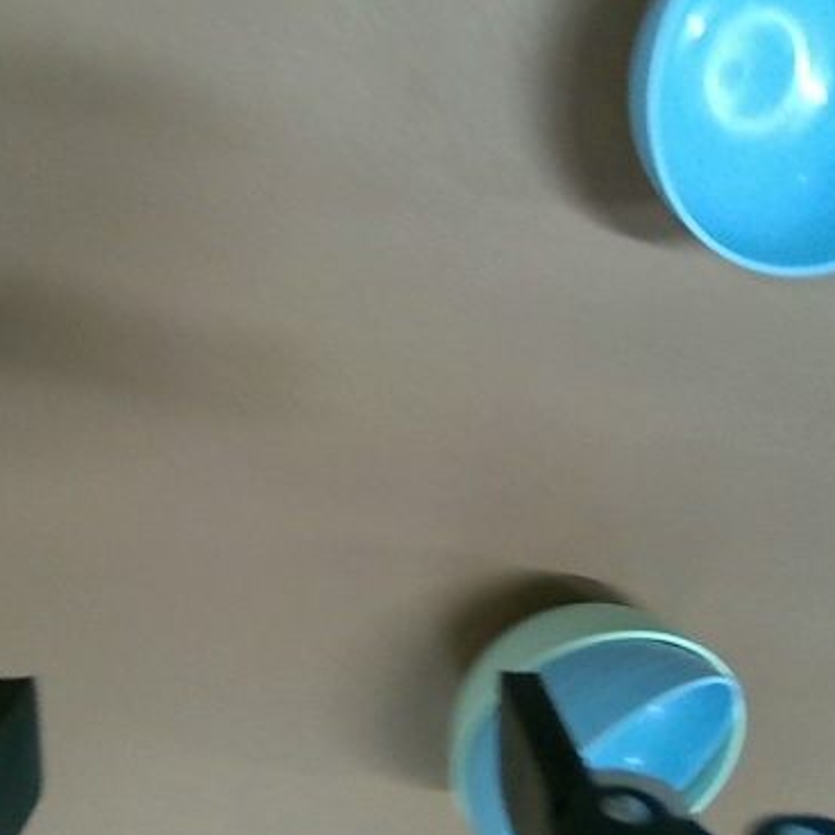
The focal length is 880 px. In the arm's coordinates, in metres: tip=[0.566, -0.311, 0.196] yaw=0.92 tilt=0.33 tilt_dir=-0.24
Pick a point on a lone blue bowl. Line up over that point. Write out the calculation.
Lone blue bowl: at (829, 64)
Where the gripper would land: (230, 335)
Error right in the image: about 0.232 m
Error up in the image: about 0.098 m
Image right, in the arm's axes = (cos(yaw), sin(yaw)) = (cos(0.92), sin(0.92)) = (0.606, 0.796)
Image up, in the arm's axes = (-sin(yaw), cos(yaw)) = (-0.796, 0.606)
Move = error right * image right + error up * image up = 0.232 * (0.606, 0.796) + 0.098 * (-0.796, 0.606) = (0.063, 0.244) m
Goal = tip + move = (0.566, -0.311) + (0.063, 0.244) = (0.629, -0.067) m
Length of the move = sqrt(0.063^2 + 0.244^2) = 0.252 m
Lined up already (within 0.02 m)? 0.252 >= 0.02, so no
